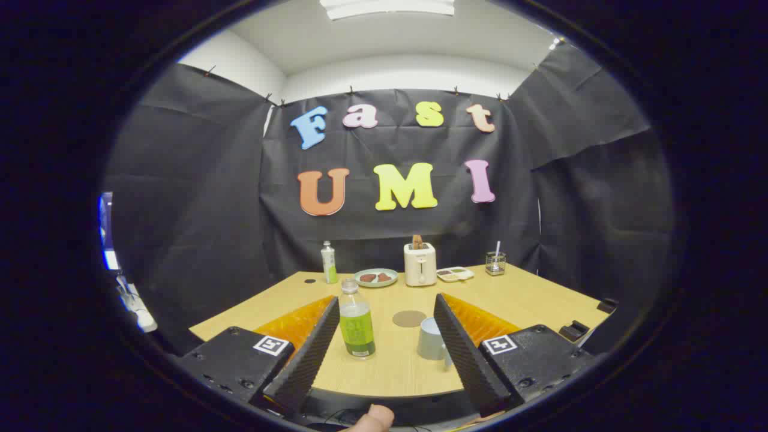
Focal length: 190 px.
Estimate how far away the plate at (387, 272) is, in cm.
86.8
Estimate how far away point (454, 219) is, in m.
1.037
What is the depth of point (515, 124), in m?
1.029
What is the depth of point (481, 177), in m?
1.045
